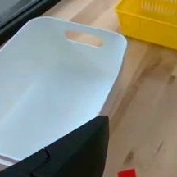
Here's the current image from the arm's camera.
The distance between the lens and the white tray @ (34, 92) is 15.7 in.
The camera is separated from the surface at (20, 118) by 14.7 in.
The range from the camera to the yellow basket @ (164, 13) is 19.6 in.
